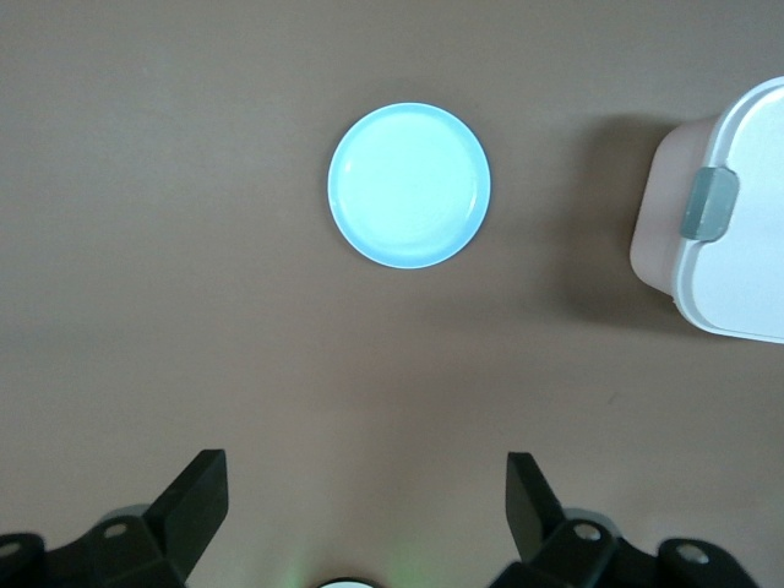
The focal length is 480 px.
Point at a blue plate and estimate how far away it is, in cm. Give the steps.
Location: (409, 170)
Edge pixels: (409, 103), (409, 267)
Span in pixels = 267 - 103 = 164 px
Actual span ≈ 18.5 cm
Depth = focal length · actual span / span in pixels = 480 · 18.5 / 164 = 54.1 cm
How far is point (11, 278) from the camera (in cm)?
56.4
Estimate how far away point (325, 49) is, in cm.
52.2
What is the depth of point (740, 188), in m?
0.425
